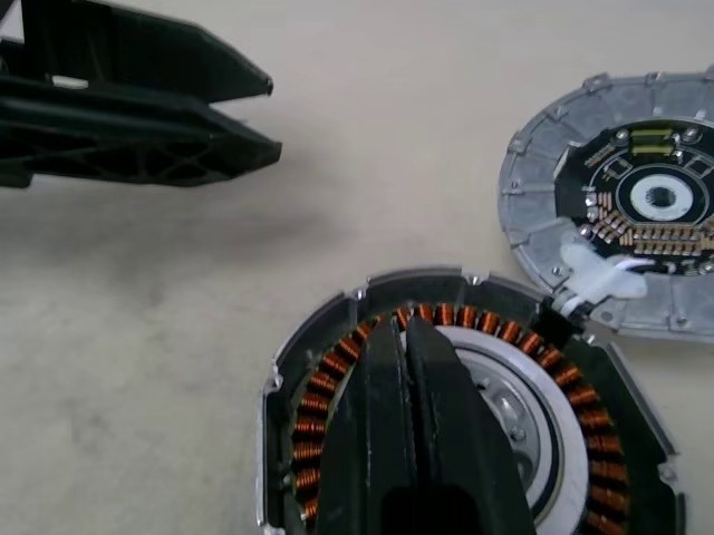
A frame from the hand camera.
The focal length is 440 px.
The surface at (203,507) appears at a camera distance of 0.114 m.
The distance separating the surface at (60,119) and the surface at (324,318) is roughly 0.085 m.
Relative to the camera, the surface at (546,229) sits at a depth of 0.127 m.
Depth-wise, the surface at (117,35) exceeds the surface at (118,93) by 0.028 m.
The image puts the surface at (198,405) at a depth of 0.132 m.
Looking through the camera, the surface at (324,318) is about 0.119 m away.
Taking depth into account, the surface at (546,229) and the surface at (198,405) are 0.114 m apart.
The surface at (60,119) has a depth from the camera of 0.112 m.
